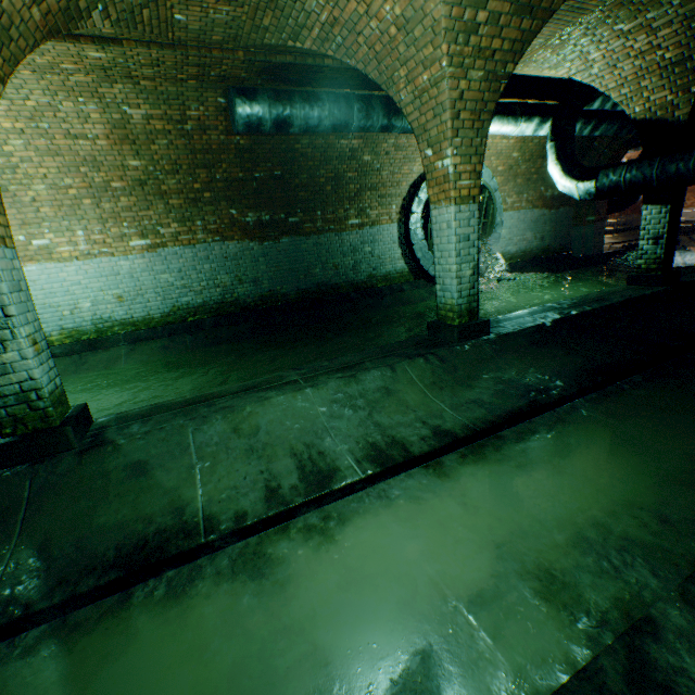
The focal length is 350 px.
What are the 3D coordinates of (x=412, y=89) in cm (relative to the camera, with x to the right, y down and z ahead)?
(78, -311, 420)

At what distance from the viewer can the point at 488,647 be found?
1711 millimetres

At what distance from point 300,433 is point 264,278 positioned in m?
5.88

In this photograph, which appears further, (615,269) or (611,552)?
(615,269)

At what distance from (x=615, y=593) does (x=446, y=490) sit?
44.5 inches

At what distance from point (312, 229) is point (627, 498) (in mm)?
7960

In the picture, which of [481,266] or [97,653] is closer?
[97,653]

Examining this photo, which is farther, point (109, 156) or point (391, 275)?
point (391, 275)

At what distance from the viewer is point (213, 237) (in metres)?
7.82

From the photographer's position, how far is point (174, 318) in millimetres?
7879

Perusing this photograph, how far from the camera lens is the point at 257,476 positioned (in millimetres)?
2992

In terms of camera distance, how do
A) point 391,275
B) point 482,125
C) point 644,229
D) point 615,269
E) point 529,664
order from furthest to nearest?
point 615,269 → point 391,275 → point 644,229 → point 482,125 → point 529,664

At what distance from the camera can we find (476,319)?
4996 mm

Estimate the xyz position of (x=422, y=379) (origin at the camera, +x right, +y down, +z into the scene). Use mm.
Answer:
(909, 386, 4188)

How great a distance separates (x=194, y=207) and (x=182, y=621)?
296 inches

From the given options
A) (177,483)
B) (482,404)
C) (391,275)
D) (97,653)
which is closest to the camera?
(97,653)

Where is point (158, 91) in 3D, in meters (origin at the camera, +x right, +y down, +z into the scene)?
(-3.13, -4.23, 5.74)

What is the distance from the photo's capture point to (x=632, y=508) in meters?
2.40

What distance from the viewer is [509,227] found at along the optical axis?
1141 centimetres

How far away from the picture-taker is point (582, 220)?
12219 millimetres

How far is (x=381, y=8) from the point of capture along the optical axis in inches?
144

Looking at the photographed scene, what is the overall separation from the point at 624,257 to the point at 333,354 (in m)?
13.4

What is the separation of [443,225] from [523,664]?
14.2 feet
